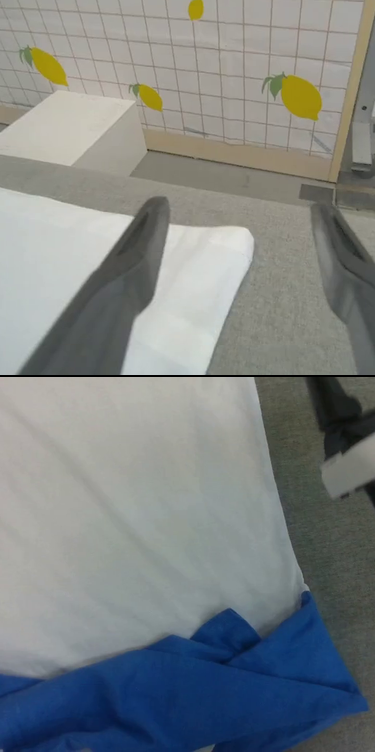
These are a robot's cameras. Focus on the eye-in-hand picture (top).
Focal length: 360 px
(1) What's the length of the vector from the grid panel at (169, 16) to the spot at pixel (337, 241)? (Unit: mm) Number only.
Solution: 677
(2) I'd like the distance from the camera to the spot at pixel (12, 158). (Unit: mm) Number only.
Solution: 359
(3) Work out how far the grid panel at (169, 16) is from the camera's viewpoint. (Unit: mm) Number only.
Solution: 673
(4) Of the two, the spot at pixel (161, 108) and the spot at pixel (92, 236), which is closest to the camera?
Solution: spot at pixel (92, 236)
